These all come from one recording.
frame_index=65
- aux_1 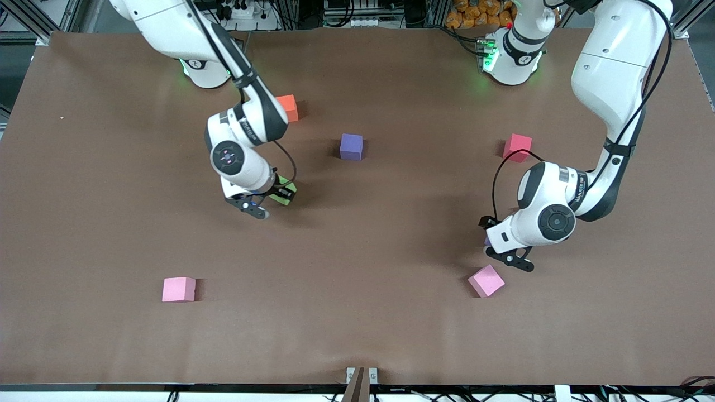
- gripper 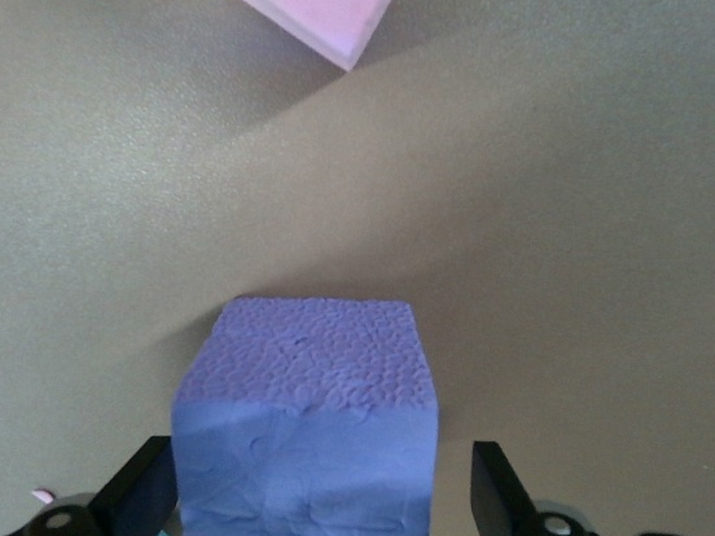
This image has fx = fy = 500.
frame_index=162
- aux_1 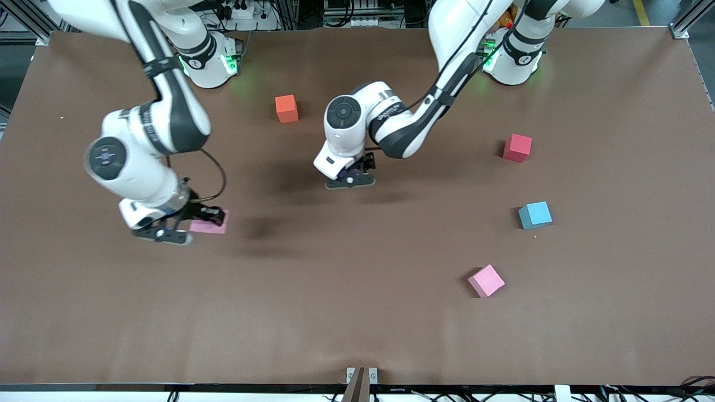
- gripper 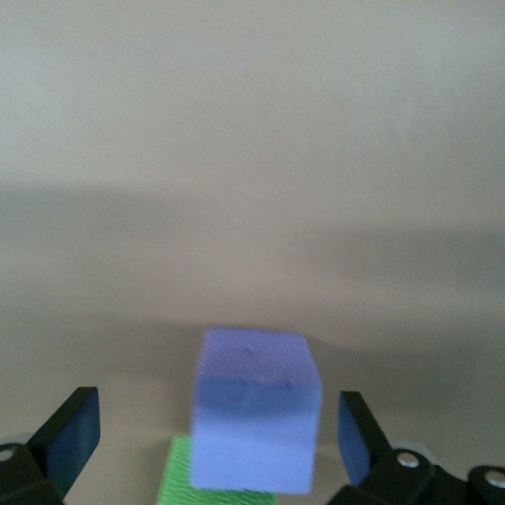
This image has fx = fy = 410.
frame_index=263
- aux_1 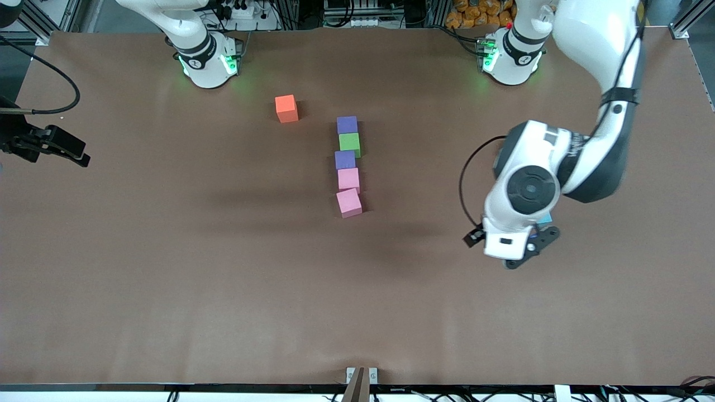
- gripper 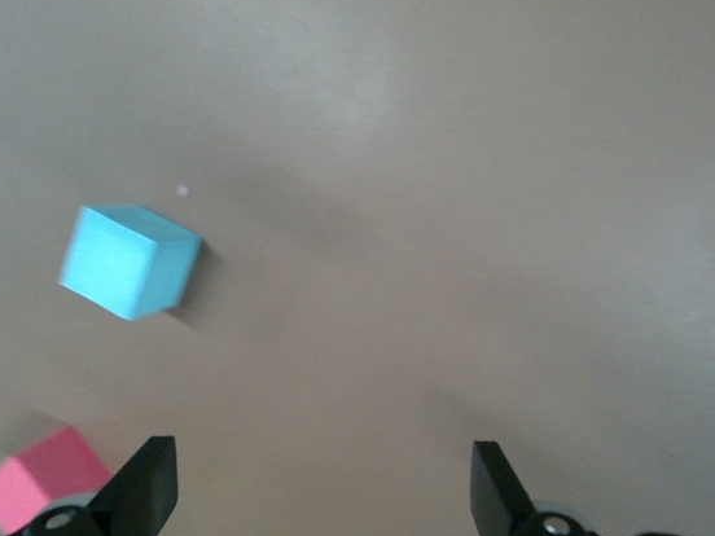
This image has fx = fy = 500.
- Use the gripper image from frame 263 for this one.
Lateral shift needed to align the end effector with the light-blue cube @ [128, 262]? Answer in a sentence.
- I need to move sideways to line up with the light-blue cube @ [128, 262], and the move is 14.3 cm to the left.
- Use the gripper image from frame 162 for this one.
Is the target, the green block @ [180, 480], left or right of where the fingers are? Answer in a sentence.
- Aligning the TCP with the green block @ [180, 480] requires a shift to the left.
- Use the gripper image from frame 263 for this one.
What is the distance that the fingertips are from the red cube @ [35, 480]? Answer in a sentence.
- From the fingertips, the distance to the red cube @ [35, 480] comes to 34.8 cm.
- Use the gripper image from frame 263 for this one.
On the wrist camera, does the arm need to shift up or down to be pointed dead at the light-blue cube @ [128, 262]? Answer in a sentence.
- In the wrist camera image, pointing straight at the light-blue cube @ [128, 262] requires the gripper to move up.
